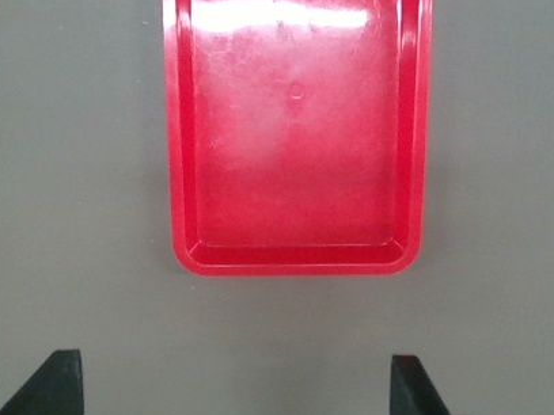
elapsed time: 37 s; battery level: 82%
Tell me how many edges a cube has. A cube has 12 edges.
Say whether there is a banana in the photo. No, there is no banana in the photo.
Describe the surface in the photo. A plain, smooth grey surface.
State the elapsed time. The elapsed time is 37 seconds.
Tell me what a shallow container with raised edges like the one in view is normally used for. Holding or carrying small items.
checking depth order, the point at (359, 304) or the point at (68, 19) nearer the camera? the point at (68, 19)
